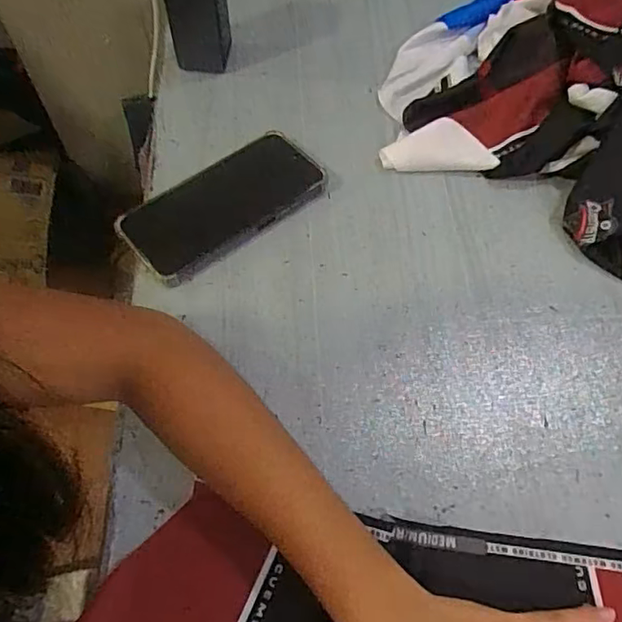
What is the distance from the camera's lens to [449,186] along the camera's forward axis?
0.48 metres

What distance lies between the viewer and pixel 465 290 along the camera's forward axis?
43.3 centimetres

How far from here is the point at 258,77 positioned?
0.57 m

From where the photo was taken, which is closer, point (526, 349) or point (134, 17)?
point (526, 349)

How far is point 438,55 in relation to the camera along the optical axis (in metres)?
0.55

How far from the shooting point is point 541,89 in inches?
18.88

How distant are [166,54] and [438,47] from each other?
289 mm

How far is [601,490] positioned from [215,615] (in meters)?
0.26

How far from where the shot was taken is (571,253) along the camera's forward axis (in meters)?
0.45

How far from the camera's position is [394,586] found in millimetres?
288

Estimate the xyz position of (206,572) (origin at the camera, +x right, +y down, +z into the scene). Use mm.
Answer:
(-63, 158, 328)

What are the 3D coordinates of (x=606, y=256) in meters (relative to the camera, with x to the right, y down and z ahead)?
(0.241, -0.045, 0.439)

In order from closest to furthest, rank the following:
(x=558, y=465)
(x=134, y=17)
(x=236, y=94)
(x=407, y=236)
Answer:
(x=558, y=465), (x=407, y=236), (x=236, y=94), (x=134, y=17)

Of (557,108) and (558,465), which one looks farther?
(557,108)

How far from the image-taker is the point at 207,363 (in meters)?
0.34

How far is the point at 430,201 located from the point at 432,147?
0.05 m

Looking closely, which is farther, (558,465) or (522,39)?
(522,39)

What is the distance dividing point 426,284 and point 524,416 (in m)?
0.12

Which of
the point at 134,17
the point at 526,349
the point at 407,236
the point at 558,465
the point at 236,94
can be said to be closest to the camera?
the point at 558,465

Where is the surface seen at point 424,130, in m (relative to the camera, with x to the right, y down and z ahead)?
(0.102, -0.162, 0.487)

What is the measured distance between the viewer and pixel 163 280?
0.43 meters

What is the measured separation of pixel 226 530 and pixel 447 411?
6.65 inches

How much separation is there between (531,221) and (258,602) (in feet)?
1.19
